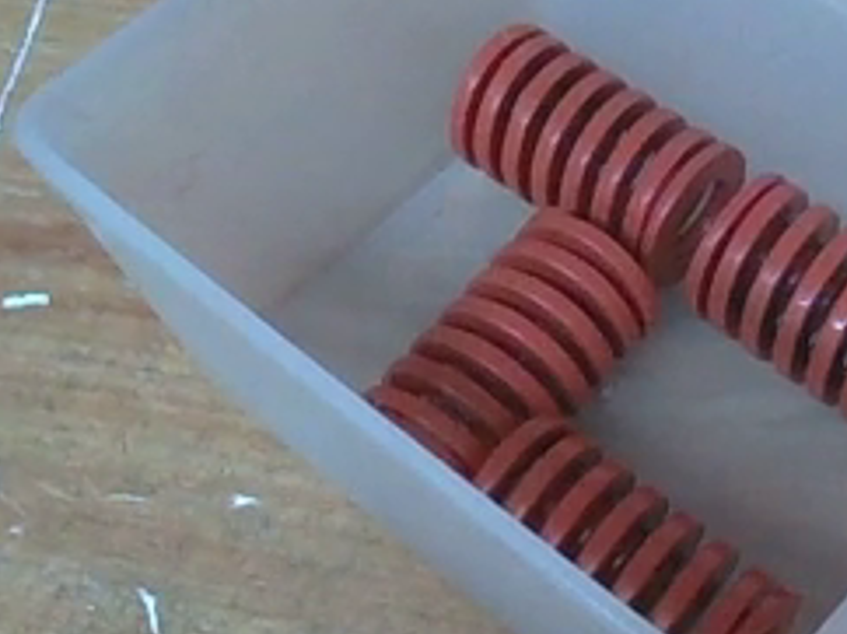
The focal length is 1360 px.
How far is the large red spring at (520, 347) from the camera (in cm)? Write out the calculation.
Real span ≈ 2.7 cm
Edges: (463, 294), (581, 404)
Span in pixels = √((581 - 463)² + (404 - 294)²) = 161 px
Depth = focal length · real span / span in pixels = 1360 · 2.7 / 161 = 22.8 cm
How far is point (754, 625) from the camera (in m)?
0.211
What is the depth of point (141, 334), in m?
0.269
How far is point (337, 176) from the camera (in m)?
0.259
